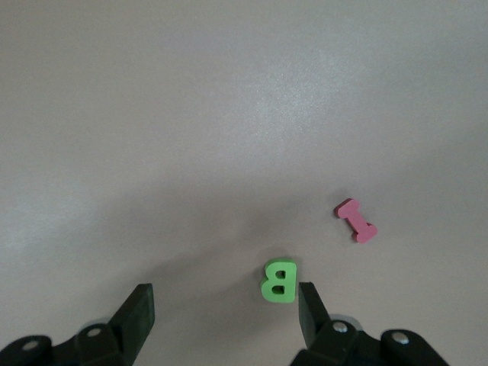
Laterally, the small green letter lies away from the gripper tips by 35 millimeters to the right.
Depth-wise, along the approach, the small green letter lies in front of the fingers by 49 millimeters.
